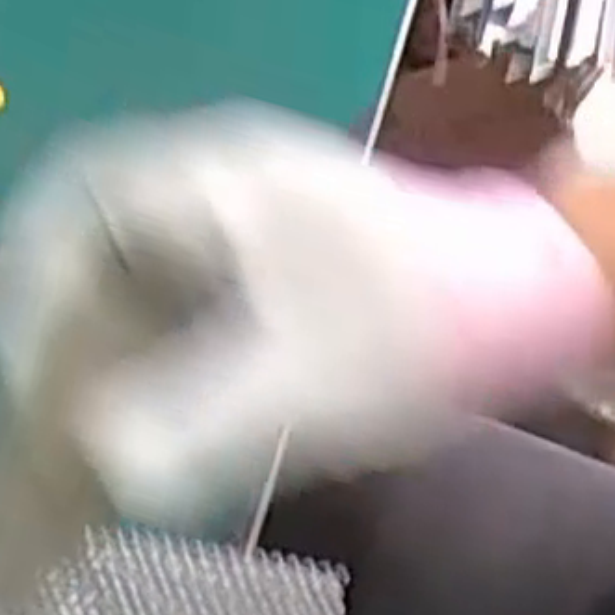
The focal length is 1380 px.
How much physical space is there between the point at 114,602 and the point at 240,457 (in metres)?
0.118

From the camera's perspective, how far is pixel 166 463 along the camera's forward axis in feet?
1.064

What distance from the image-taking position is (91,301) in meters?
0.301

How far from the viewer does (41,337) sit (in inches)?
11.58

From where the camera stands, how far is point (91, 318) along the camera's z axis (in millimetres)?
301

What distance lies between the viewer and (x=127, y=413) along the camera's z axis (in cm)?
32.2

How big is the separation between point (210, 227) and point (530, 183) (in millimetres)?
91

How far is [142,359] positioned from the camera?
323 millimetres

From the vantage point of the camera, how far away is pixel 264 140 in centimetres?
33.8

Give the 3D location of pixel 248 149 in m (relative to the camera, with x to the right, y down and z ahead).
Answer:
(-0.015, -0.038, 0.335)

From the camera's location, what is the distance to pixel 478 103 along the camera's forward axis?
1187 mm

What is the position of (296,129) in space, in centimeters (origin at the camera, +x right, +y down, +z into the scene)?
(-0.3, -4.4, 34.1)

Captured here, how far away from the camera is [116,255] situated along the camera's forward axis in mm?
309

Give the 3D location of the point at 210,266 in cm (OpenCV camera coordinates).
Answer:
(-2.3, -1.0, 32.1)
